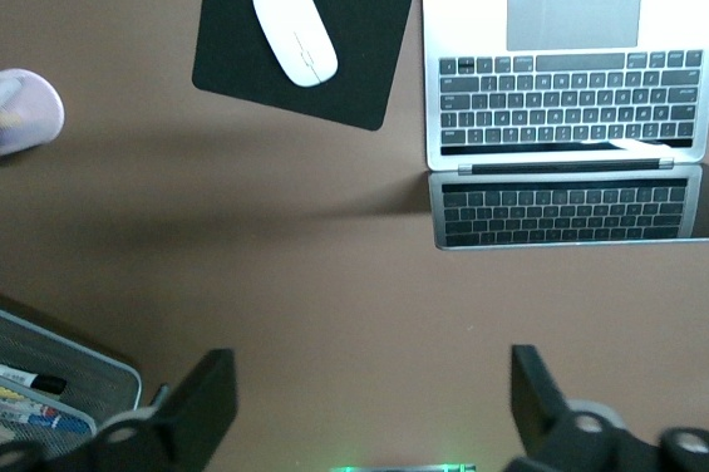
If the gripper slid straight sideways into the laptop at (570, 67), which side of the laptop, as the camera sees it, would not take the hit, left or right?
Right.
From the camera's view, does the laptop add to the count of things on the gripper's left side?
No.
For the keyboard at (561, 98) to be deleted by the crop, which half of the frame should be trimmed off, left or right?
Right.
